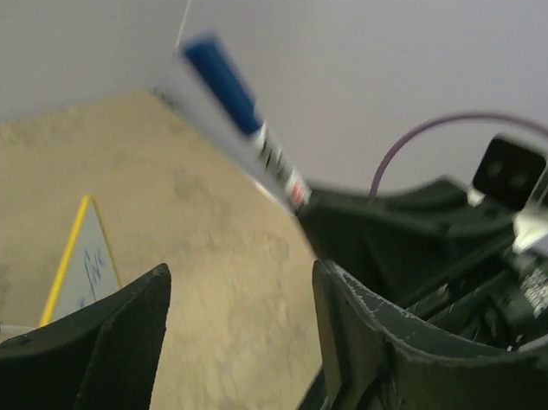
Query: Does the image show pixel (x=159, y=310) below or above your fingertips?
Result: Pixel (x=159, y=310) appears below the fingertips in the image.
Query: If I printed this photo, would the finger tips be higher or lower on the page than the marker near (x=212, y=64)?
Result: The finger tips are lower in the photo.
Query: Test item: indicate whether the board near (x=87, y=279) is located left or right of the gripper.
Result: I'm going with left.
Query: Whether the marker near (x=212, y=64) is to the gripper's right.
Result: No.
